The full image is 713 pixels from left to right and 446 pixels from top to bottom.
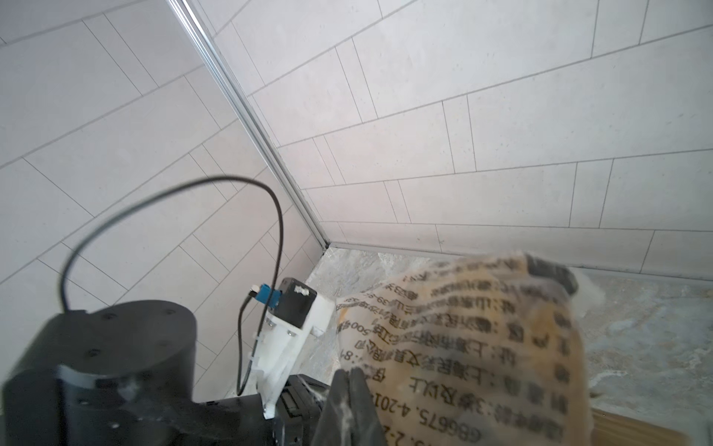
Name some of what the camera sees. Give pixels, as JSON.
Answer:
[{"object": "clear crinkly printed bag", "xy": [462, 347]}]

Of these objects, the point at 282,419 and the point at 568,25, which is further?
the point at 568,25

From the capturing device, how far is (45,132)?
0.421m

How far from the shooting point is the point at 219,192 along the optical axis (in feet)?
2.066

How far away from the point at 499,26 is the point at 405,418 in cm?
42.5

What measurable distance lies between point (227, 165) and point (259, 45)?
0.864ft

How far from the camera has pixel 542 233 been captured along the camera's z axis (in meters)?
0.476

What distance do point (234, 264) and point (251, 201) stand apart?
0.544 ft

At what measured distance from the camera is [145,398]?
0.125m

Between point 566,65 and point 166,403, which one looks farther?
point 566,65

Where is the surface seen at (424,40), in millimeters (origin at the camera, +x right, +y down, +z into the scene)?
(119, -274, 367)

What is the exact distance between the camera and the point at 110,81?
0.475 meters

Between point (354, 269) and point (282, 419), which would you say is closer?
point (282, 419)

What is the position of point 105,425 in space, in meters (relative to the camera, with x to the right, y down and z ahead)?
(-0.117, 0.085, 0.123)

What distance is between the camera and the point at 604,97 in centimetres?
31.5

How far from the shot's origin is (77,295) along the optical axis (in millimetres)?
458

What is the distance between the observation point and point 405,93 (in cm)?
42.9

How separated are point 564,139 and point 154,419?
532 millimetres
